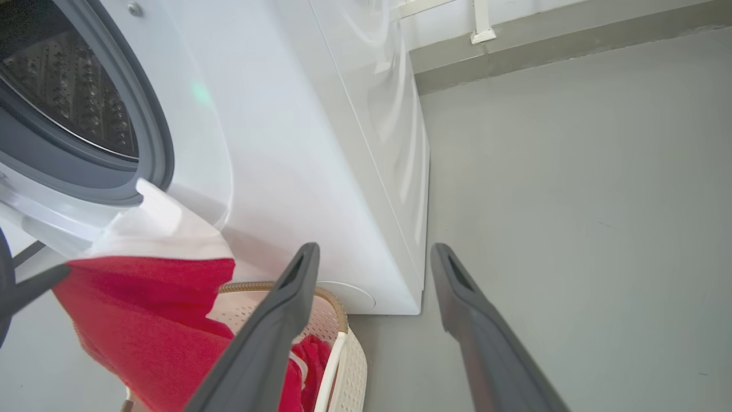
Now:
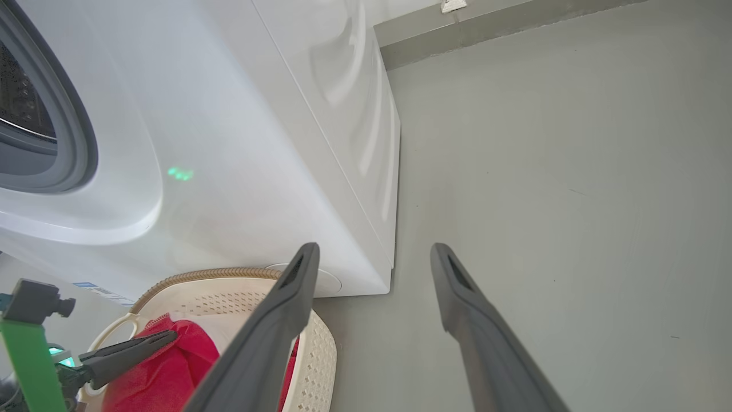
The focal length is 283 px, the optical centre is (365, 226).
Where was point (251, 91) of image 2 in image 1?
[328, 135]
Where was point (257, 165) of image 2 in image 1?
[320, 193]
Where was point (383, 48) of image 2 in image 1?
[417, 75]
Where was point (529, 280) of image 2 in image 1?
[560, 309]
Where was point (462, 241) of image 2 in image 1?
[492, 267]
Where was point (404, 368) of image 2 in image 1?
[434, 388]
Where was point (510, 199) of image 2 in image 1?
[540, 228]
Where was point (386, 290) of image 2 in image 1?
[417, 312]
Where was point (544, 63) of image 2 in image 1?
[573, 95]
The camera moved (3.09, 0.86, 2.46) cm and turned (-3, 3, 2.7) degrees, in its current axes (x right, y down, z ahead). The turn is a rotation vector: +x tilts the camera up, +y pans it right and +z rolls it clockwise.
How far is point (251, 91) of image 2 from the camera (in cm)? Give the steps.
In image 1: (328, 135)
Lens distortion: small
Without the rotation = (328, 135) rotated by (3, -3, -2.7) degrees = (307, 120)
Shift in x = 307 − 251 = 56 px
Pixels from centre = 307 − 365 = -58 px
Depth = (focal length × move right − pixels from centre × move ahead) ÷ shift = (283 × 3.09 − (-58) × 2.46) ÷ 56 = (874.47 − (-142.68)) ÷ 56 = 1017.15 ÷ 56 = 18.2 cm
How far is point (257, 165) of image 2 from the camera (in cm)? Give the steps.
In image 1: (320, 193)
Lens distortion: small
Without the rotation = (320, 193) rotated by (3, -3, -2.7) degrees = (302, 180)
Shift in x = 302 − 257 = 45 px
Pixels from centre = 302 − 365 = -63 px
Depth = (focal length × move right − pixels from centre × move ahead) ÷ shift = (283 × 3.09 − (-63) × 2.46) ÷ 45 = (874.47 − (-154.98)) ÷ 45 = 1029.45 ÷ 45 = 22.9 cm
